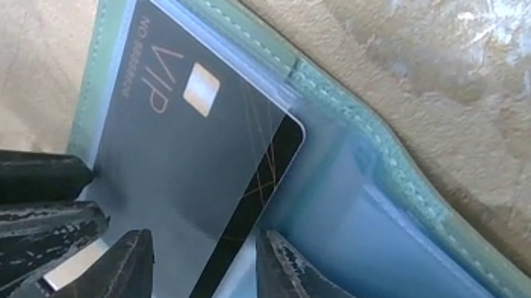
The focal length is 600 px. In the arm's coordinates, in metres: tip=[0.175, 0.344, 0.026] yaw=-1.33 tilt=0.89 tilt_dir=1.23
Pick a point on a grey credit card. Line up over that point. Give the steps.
Grey credit card: pixel (197, 149)
Spot straight below the gripper: (221, 233)
Offset right in the image: about -0.008 m
Offset up in the image: about 0.022 m
Image right, in the arm's axes = (cos(yaw), sin(yaw)) = (cos(-1.33), sin(-1.33)) = (0.238, -0.971)
Image up, in the arm's axes = (-sin(yaw), cos(yaw)) = (0.971, 0.238)
Move = offset right * image right + offset up * image up = -0.008 * (0.238, -0.971) + 0.022 * (0.971, 0.238) = (0.019, 0.013) m
Target = tip + move = (0.175, 0.344) + (0.019, 0.013) = (0.194, 0.357) m
Distance to move = sqrt(0.019^2 + 0.013^2) = 0.023 m
Already lined up (within 0.02 m)? 0.023 >= 0.02, so no
